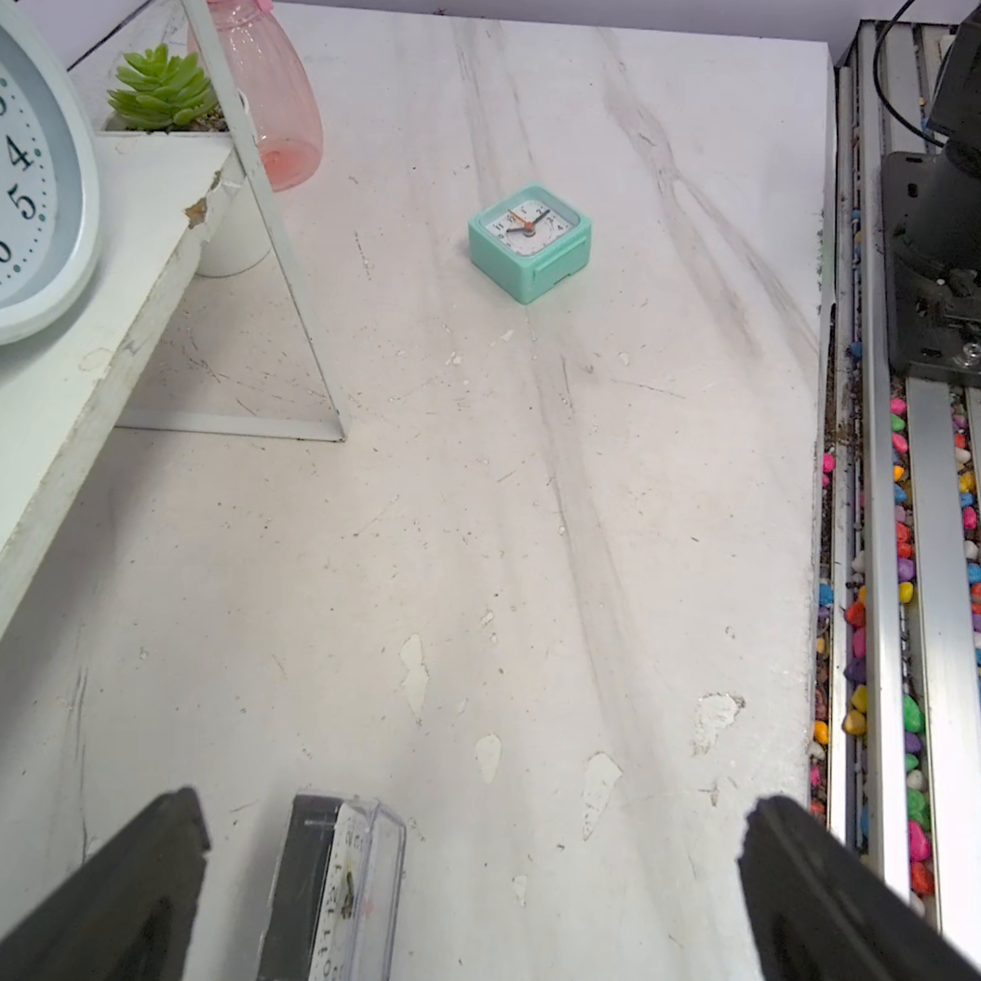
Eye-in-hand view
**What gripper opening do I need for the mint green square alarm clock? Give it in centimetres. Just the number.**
7

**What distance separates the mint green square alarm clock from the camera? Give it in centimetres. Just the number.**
41

